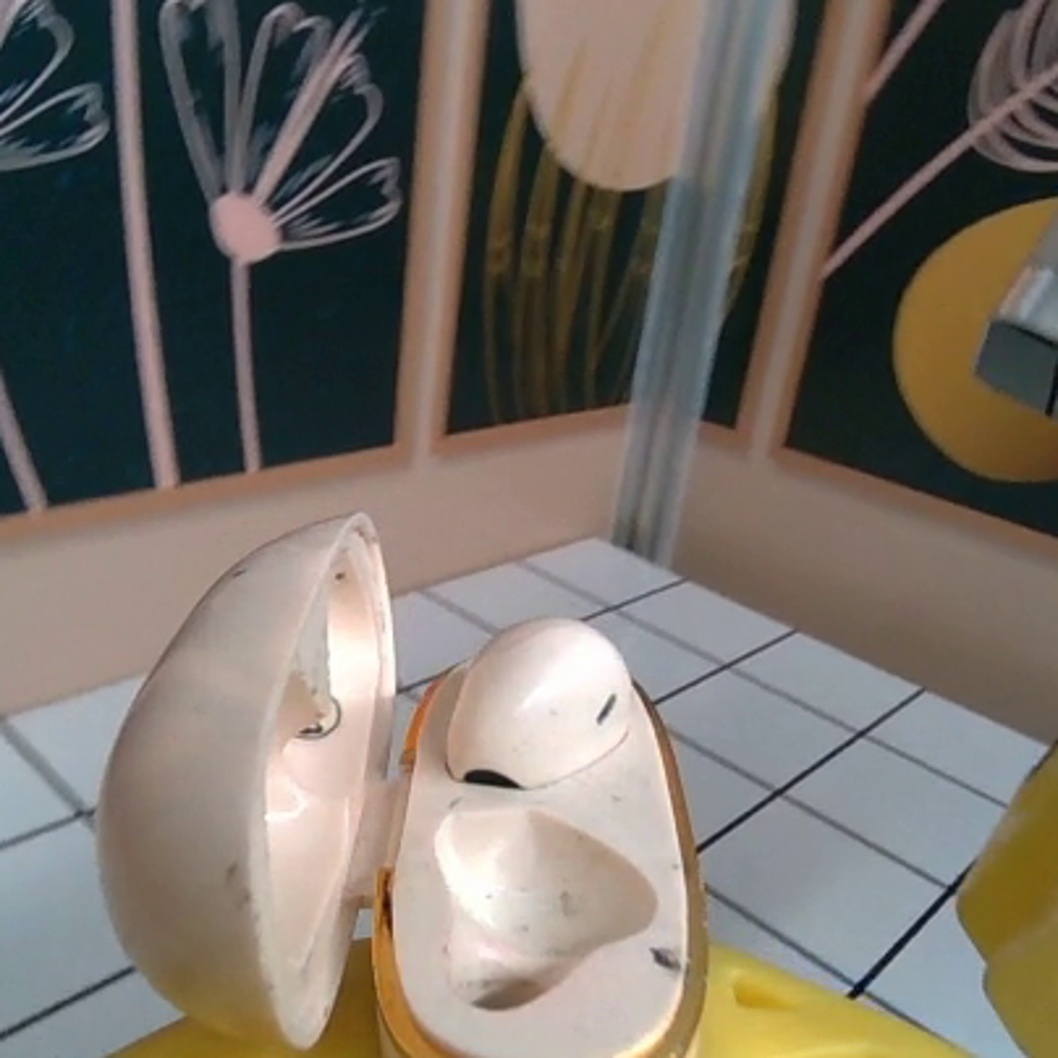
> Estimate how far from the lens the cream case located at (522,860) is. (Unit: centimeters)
~7.7cm.
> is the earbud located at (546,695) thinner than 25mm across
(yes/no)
Yes.
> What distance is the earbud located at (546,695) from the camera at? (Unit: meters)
~0.084m.
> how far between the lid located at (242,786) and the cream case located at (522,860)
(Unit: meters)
~0.025m.
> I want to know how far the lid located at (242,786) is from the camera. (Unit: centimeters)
~6.0cm.
